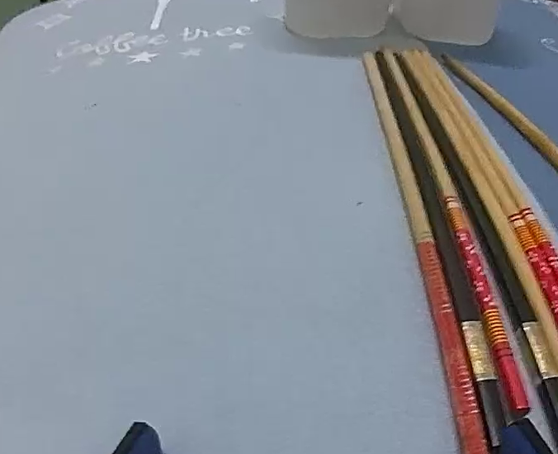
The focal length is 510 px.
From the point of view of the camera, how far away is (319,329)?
0.476ft

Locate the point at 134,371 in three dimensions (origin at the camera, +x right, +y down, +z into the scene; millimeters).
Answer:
(-42, 40, 136)

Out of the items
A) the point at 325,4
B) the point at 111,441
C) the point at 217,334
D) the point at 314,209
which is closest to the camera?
the point at 111,441

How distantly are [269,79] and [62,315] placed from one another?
0.164 m

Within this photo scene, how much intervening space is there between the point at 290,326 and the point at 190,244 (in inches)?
1.90

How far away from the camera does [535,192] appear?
0.193 m

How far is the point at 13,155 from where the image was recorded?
0.219 m

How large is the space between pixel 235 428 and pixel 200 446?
1.1 cm

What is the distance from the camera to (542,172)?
0.670 ft

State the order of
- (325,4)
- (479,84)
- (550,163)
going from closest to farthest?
(550,163) < (479,84) < (325,4)

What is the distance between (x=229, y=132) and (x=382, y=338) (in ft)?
0.397

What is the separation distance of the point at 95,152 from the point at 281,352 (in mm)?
133

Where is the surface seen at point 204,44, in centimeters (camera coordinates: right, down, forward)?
(-4.7, -11.2, 29.6)

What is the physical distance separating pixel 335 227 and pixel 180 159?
0.074 meters

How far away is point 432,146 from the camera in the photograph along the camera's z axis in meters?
0.208

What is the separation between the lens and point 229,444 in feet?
0.392

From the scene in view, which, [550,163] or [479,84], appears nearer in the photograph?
[550,163]

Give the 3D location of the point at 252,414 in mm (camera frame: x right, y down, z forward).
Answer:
(-7, 49, 126)

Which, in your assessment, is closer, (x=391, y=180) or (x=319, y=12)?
(x=391, y=180)

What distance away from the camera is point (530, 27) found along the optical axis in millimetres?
348

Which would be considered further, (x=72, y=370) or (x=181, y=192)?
(x=181, y=192)

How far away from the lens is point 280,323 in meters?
0.147

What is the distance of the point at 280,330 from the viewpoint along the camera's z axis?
14.5 cm
